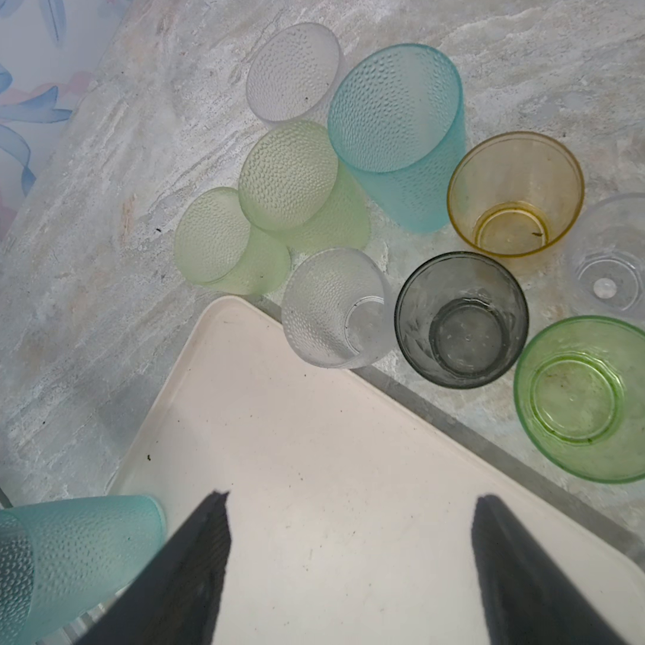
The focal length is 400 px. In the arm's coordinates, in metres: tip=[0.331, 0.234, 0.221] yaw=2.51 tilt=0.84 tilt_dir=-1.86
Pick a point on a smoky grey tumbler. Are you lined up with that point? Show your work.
Smoky grey tumbler: at (462, 318)
Going straight down, the gripper lands at: (449, 455)
Gap right in the image ≈ 0.016 m
Gap up in the image ≈ 0.088 m
Image right, in the arm's axes = (cos(yaw), sin(yaw)) = (cos(2.51), sin(2.51)) = (-0.807, 0.590)
Image up, in the arm's axes = (-sin(yaw), cos(yaw)) = (-0.590, -0.807)
Move = gap right · image right + gap up · image up = 0.016 · (-0.807, 0.590) + 0.088 · (-0.590, -0.807) = (-0.065, -0.062) m
Goal = tip + move = (0.331, 0.234) + (-0.065, -0.062) = (0.266, 0.172) m
Length of the move = √((-0.065)² + (-0.062)²) = 0.090 m
Lined up (within 0.02 m)? 0.090 ≥ 0.02, so no
